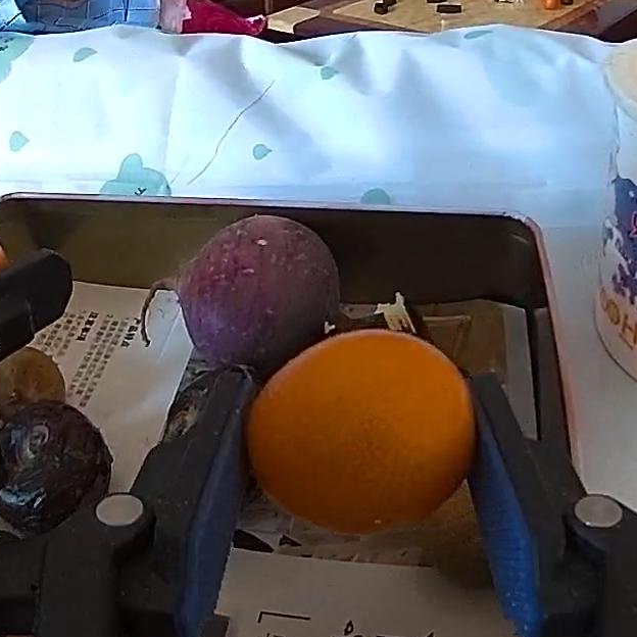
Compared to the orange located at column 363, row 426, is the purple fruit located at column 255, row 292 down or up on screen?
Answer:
up
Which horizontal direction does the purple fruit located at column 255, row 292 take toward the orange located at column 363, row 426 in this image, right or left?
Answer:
right
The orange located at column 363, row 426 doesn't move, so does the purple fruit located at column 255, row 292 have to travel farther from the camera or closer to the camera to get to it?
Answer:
closer
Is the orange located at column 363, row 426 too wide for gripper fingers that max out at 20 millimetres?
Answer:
yes
